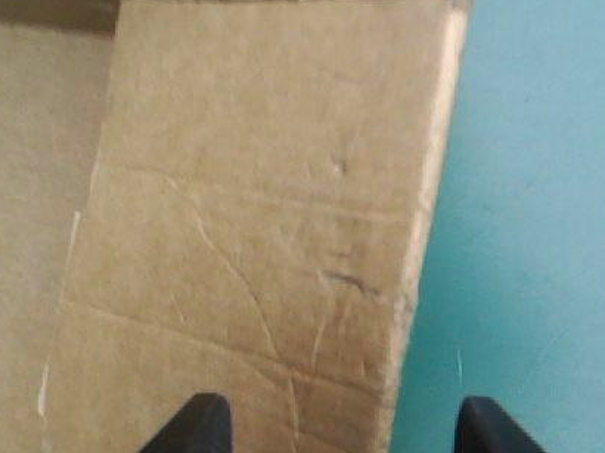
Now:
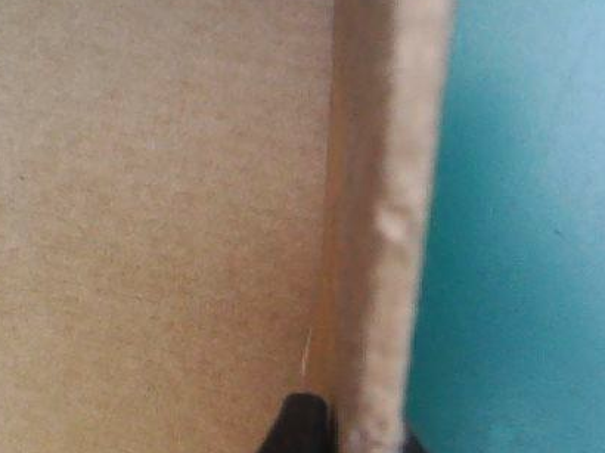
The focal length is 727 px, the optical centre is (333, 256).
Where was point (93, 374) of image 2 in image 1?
out of view
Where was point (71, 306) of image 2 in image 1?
out of view
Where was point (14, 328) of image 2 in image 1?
out of view
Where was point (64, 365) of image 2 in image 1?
out of view
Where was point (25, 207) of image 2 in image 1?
out of view
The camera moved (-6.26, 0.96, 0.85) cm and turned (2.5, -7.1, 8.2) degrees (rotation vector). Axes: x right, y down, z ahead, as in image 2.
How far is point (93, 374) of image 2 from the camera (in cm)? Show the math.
In image 1: out of view, so can't triangulate
Estimated depth ~ 19.2 cm
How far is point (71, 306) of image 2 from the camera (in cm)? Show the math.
In image 1: out of view, so can't triangulate
Estimated depth ~ 19.1 cm
